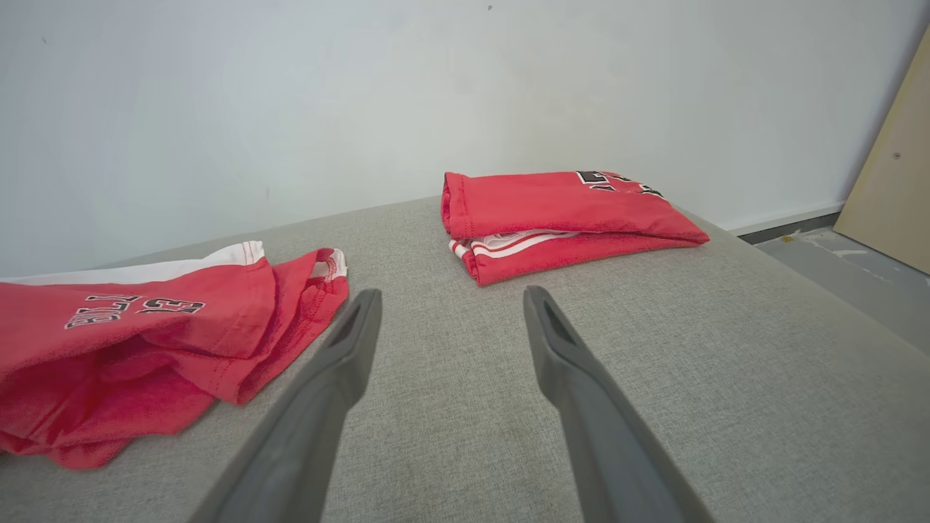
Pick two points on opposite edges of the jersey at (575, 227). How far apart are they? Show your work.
Real span ~ 21.3 cm
Opposite edges: (445, 229), (698, 226)
Span in the image = sqrt((698 - 445)**2 + (229 - 226)**2) = 253 px
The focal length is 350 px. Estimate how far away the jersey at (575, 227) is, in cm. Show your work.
Distance from the camera = focal length * real span / span in the image = 350 * 21.3 / 253 = 29.5 cm
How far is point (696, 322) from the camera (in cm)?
22.3
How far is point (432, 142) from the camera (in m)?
0.564
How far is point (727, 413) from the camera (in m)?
0.174
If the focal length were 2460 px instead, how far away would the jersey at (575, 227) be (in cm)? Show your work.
Distance from the camera = focal length * real span / span in the image = 2460 * 21.3 / 253 = 207.1 cm
